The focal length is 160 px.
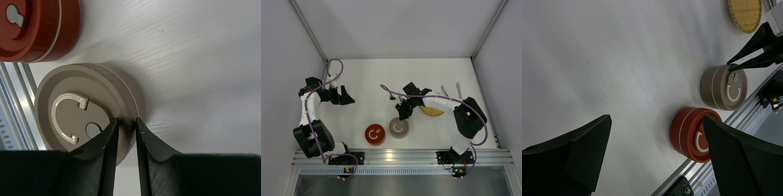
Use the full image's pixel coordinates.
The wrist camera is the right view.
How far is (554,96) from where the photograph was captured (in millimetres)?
240

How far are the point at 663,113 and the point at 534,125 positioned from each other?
0.227 metres

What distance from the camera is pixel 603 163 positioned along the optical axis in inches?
11.27

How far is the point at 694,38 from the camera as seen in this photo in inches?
15.27

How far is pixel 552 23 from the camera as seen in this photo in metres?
0.233

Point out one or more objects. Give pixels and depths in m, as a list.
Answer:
- yellow woven plate [745,14]: 0.485 m

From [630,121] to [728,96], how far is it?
23.5 cm

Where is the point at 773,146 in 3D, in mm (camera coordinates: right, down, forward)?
(59, 24, 77)

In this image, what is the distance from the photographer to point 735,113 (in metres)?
0.500

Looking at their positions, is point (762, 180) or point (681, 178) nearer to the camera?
point (762, 180)

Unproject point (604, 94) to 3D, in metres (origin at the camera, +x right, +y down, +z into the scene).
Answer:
(-0.089, -0.007, 0.280)

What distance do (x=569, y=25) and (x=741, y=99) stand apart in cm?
40.7

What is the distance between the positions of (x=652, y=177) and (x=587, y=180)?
273 millimetres

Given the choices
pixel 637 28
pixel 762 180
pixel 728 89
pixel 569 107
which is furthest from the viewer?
pixel 728 89

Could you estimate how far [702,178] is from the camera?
42.8 cm

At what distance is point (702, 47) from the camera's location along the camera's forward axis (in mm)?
404

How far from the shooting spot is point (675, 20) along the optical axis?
0.355m

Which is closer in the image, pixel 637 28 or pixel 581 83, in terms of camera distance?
pixel 581 83
